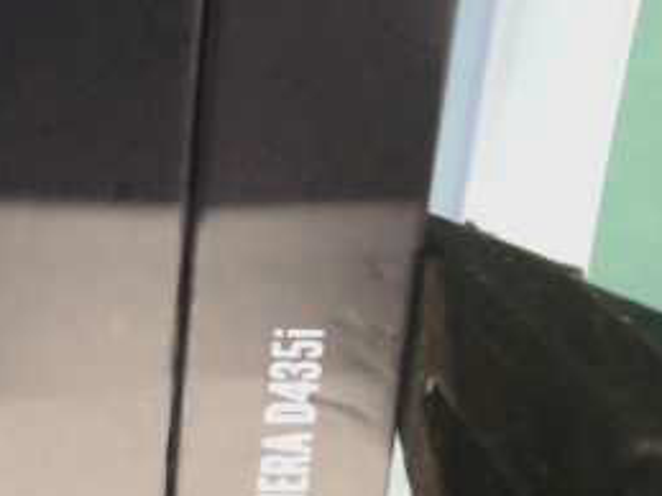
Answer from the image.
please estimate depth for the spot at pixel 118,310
141 mm

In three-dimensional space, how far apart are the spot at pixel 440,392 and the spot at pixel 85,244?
31 mm

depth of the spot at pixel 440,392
135 mm

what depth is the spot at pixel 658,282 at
471 mm

